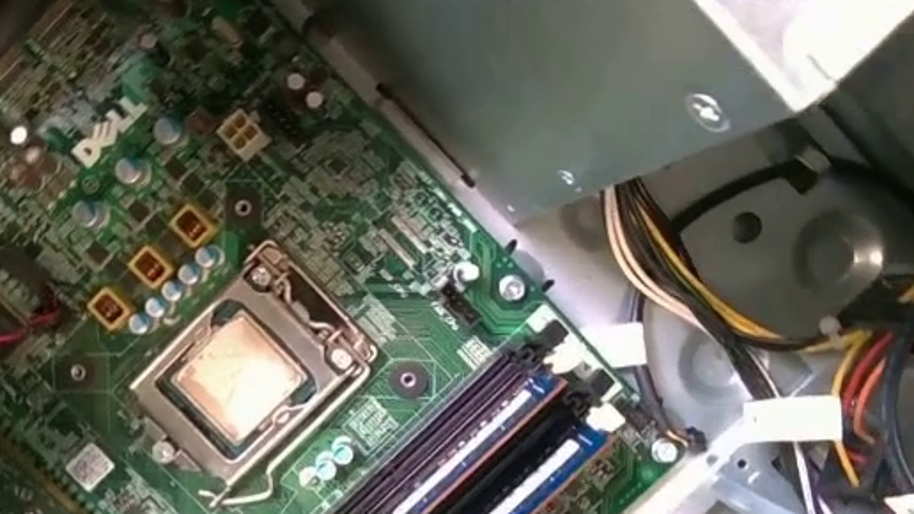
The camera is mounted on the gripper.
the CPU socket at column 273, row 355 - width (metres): 0.047
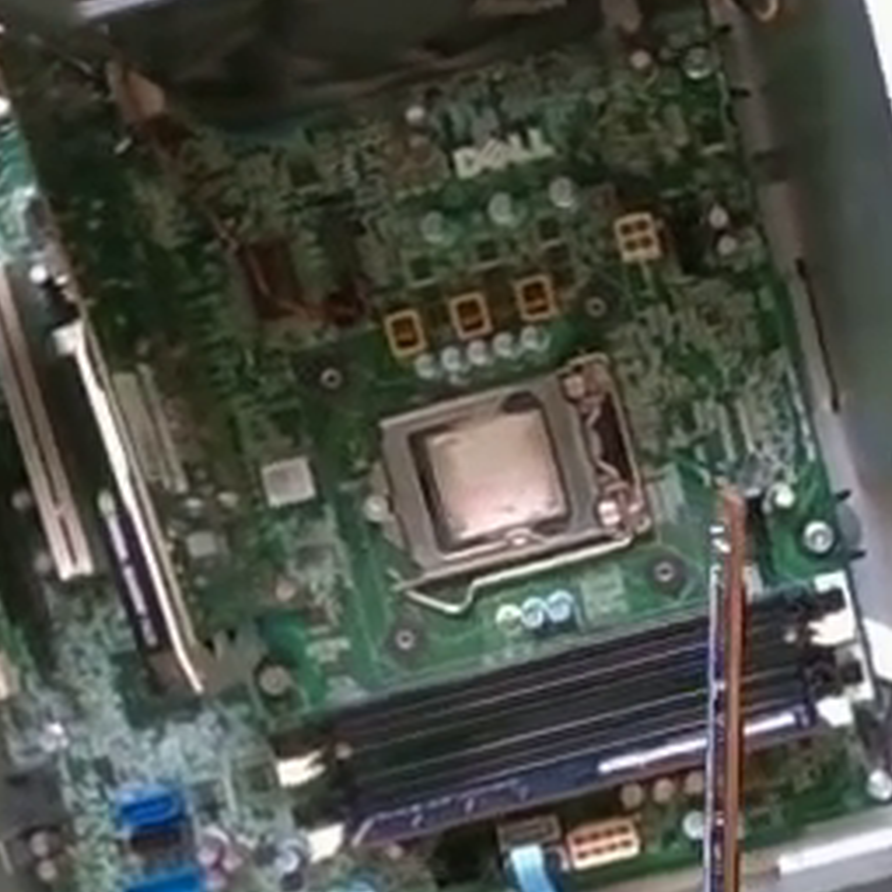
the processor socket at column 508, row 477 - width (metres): 0.049
